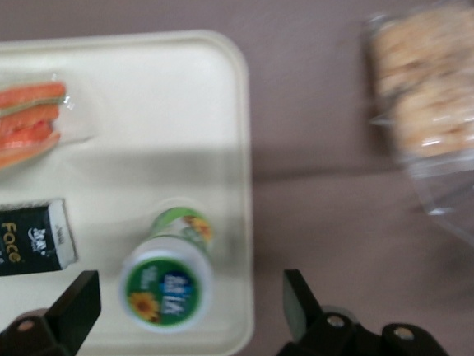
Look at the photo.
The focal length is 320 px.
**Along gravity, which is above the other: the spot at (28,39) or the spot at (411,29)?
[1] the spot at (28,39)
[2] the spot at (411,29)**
[2] the spot at (411,29)

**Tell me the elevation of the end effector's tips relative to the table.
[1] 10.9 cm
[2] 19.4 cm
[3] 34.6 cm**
[1] 10.9 cm

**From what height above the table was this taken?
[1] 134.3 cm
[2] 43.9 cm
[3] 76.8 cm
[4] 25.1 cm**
[4] 25.1 cm

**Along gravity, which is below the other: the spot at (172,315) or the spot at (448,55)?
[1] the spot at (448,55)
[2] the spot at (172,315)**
[1] the spot at (448,55)

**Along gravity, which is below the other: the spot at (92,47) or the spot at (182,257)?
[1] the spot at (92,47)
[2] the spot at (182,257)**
[1] the spot at (92,47)

